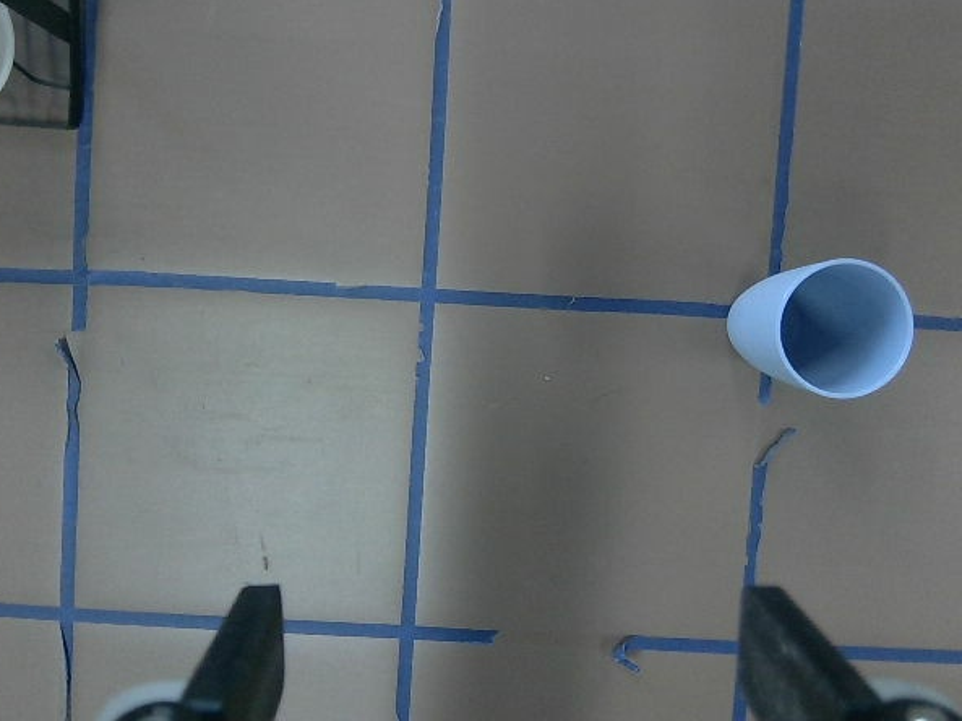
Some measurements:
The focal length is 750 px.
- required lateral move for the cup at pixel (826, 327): right
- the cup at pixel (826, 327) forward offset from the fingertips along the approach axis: 34.4 cm
